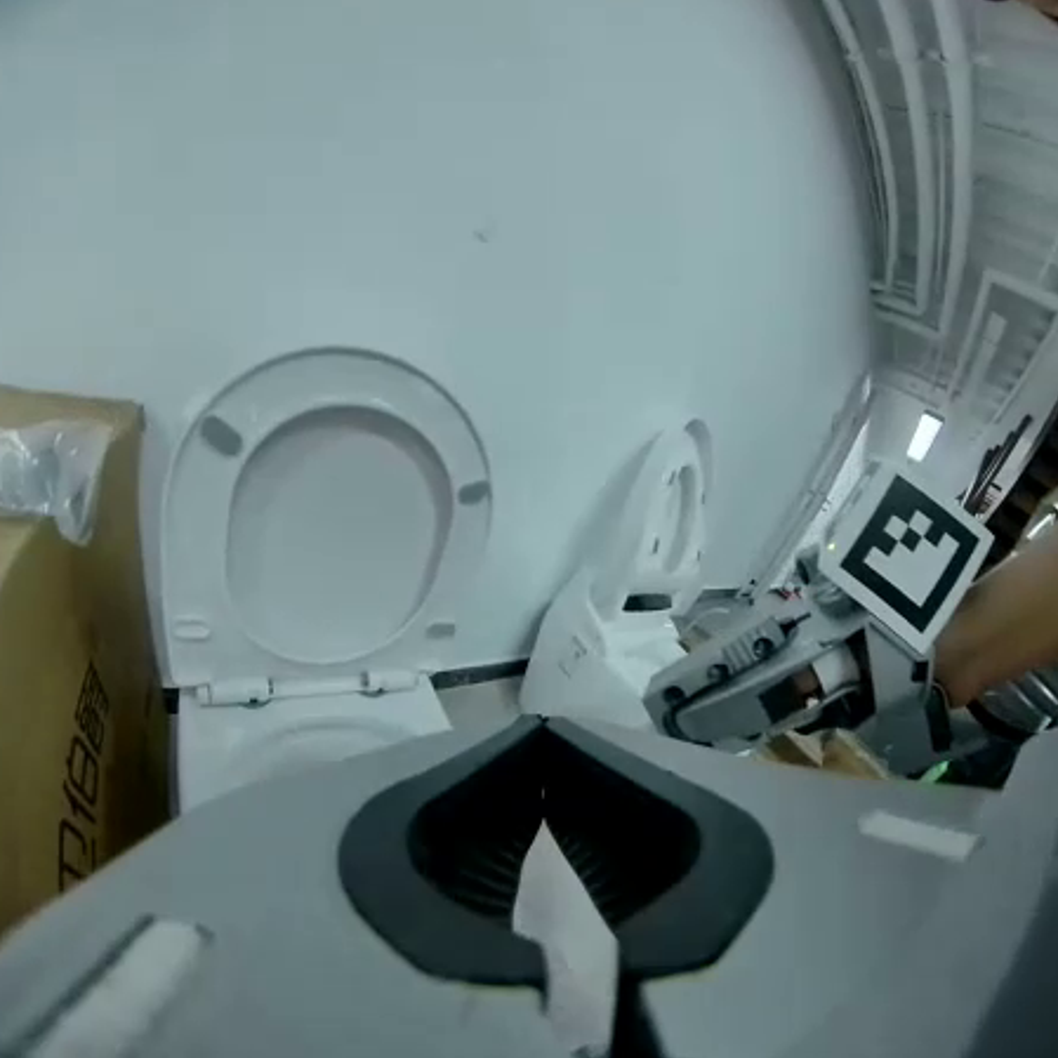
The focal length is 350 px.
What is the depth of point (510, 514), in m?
0.80
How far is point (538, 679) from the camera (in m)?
1.02
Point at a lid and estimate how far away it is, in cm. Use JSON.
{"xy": [653, 543], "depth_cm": 84.1}
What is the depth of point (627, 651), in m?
0.89
